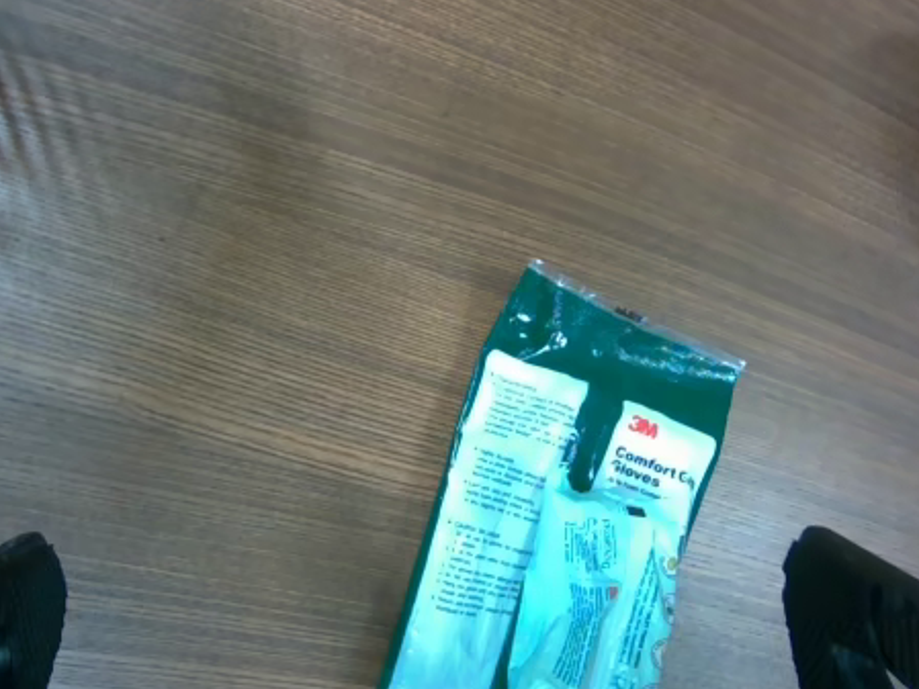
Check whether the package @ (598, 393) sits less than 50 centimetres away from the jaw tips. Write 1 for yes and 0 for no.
1
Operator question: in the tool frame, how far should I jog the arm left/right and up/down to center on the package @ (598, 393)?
right: 7.5 centimetres, down: 9.1 centimetres
